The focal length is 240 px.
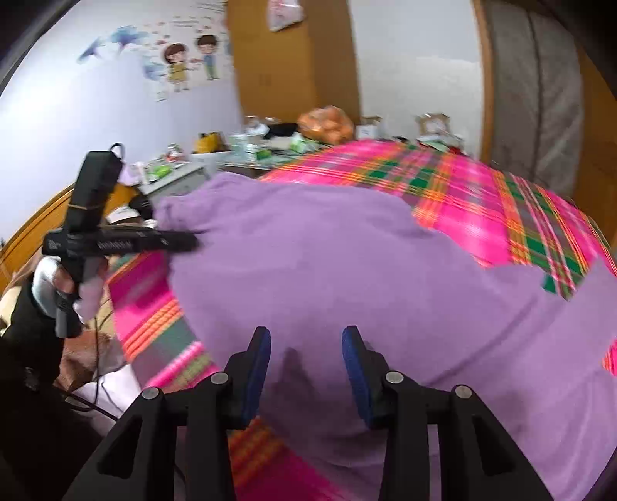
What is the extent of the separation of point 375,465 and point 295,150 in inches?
47.16

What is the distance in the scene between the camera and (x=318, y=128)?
3.537 ft

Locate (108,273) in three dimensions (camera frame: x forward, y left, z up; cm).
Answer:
(25.9, 29.0, -0.3)

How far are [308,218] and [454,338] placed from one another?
0.612 feet

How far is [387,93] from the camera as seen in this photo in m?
1.32

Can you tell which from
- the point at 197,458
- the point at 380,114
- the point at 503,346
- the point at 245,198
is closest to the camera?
the point at 197,458

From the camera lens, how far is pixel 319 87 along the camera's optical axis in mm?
1162

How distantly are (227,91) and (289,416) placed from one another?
7.161ft

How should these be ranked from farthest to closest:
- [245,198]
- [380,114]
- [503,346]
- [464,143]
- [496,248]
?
1. [380,114]
2. [464,143]
3. [245,198]
4. [496,248]
5. [503,346]

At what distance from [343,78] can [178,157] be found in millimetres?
1292

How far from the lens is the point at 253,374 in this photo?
82 millimetres

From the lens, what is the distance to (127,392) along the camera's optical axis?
0.429ft

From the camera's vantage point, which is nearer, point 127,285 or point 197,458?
point 197,458

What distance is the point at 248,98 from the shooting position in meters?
1.50

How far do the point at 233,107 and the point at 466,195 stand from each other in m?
2.01

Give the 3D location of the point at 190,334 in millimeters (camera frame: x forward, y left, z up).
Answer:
(174, 95, -53)

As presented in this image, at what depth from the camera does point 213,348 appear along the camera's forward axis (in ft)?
0.51

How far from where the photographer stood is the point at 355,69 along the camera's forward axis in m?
1.29

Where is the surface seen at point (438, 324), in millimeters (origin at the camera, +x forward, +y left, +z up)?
(133, -85, -35)

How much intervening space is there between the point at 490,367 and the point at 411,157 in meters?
0.51

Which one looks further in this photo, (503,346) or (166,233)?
(166,233)

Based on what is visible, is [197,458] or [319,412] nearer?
[197,458]

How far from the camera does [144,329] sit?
18.1 cm
